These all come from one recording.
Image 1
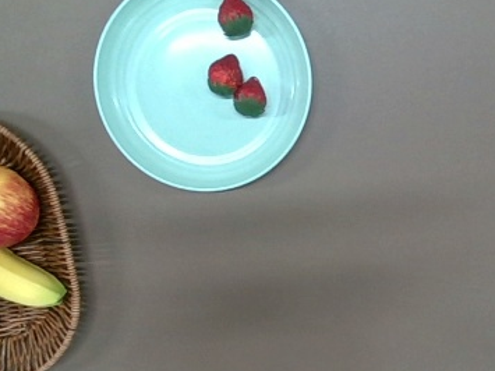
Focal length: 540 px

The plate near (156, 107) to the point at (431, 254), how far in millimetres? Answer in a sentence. The distance separating the plate near (156, 107) and the point at (431, 254) is roughly 309 millimeters.
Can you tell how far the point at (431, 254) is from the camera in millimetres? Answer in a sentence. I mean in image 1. In camera coordinates, the point at (431, 254) has a depth of 537 millimeters.
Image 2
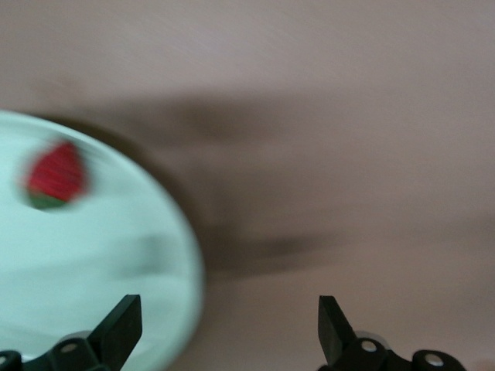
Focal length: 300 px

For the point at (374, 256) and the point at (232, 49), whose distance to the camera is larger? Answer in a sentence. Given the point at (374, 256) and the point at (232, 49), the farther one from the lens is the point at (374, 256).
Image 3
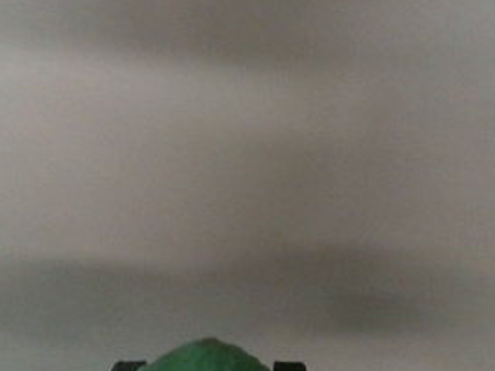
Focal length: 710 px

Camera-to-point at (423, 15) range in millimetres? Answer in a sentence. In camera coordinates, the point at (423, 15) has a depth of 177 millimeters.
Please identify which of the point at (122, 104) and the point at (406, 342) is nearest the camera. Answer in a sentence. The point at (122, 104) and the point at (406, 342) differ in depth, and the closer of them is the point at (122, 104).
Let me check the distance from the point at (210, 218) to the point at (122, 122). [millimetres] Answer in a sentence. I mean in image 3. The distance of the point at (210, 218) from the point at (122, 122) is about 37 millimeters.
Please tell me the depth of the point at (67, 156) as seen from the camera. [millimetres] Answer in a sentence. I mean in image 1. The range from the camera to the point at (67, 156) is 549 millimeters.
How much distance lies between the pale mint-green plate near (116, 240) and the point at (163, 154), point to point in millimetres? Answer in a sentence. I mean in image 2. Measured point to point, the pale mint-green plate near (116, 240) and the point at (163, 154) are 64 millimeters apart.
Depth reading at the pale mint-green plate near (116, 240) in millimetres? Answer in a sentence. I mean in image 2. The range from the camera to the pale mint-green plate near (116, 240) is 191 millimeters.
